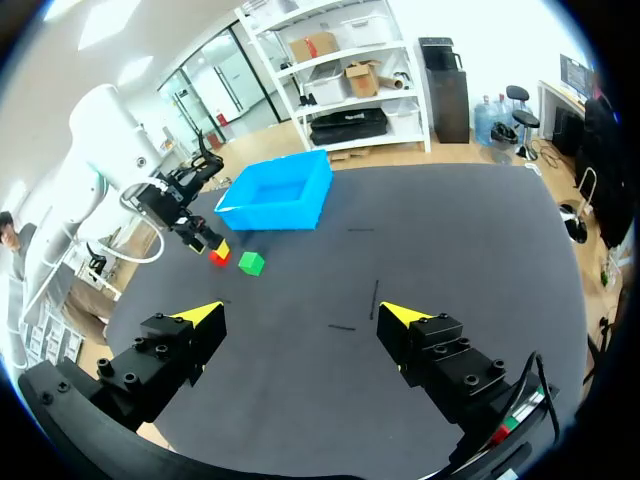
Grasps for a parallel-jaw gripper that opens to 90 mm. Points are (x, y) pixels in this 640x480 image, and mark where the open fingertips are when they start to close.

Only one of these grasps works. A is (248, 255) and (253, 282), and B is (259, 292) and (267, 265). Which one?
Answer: A

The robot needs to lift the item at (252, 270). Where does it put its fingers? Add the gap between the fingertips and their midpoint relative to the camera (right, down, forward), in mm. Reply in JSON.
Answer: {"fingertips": [[251, 279], [261, 254]], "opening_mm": 52, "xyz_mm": [-93, 61, 370]}

